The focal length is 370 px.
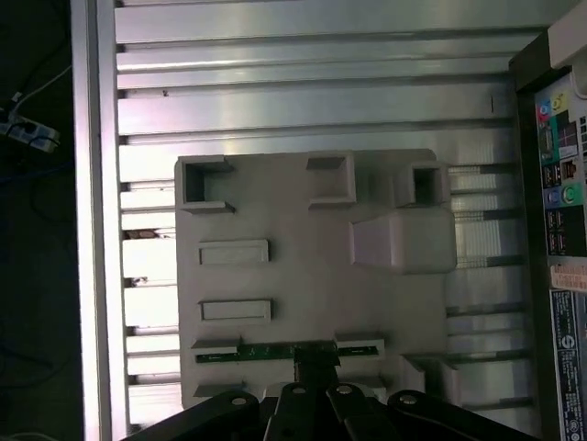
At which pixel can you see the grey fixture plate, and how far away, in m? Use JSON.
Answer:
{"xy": [303, 277], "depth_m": 0.294}

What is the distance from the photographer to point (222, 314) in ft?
0.926

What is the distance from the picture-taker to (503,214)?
30.6cm

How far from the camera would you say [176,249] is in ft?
0.962

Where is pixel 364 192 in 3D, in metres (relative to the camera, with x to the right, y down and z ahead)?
(0.059, -0.027, 0.297)

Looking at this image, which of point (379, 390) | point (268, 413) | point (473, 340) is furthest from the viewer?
point (473, 340)

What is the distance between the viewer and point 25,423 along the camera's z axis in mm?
1089

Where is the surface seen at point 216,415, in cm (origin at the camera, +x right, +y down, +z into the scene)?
(-2.1, 5.2, 9.9)

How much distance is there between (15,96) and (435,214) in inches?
53.46

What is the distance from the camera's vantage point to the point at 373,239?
0.204 meters

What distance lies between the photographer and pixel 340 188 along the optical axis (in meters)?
0.285

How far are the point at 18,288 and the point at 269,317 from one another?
45.73 inches

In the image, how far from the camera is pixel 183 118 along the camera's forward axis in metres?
0.306

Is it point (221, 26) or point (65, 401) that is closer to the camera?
point (221, 26)

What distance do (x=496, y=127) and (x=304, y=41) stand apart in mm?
181

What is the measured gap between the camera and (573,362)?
0.285 meters

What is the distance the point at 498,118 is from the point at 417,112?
70 millimetres

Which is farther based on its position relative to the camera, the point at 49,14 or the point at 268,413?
the point at 49,14
